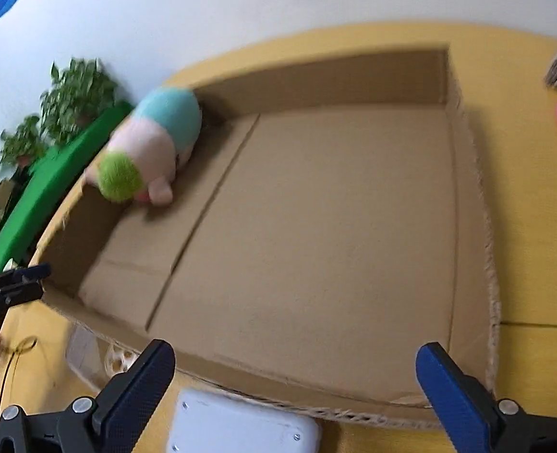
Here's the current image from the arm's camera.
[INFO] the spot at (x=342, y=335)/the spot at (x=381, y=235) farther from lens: The spot at (x=381, y=235)
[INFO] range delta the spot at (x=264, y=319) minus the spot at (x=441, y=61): -4 cm
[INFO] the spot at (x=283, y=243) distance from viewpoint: 26 cm
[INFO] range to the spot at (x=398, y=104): 33 cm
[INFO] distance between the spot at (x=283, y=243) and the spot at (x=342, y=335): 10 cm
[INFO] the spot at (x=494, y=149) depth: 25 cm
